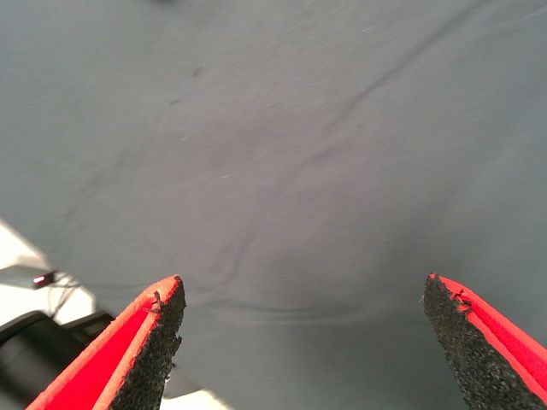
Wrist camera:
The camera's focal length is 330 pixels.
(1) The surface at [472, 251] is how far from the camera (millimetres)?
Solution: 176 millimetres
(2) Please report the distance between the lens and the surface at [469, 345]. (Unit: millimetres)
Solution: 76 millimetres
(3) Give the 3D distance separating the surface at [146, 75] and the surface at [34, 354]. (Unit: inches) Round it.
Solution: 18 inches
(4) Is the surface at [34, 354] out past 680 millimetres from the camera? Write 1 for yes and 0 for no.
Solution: 0
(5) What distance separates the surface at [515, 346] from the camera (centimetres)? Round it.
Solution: 7 centimetres
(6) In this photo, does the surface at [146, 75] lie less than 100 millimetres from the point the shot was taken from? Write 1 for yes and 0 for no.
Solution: 0
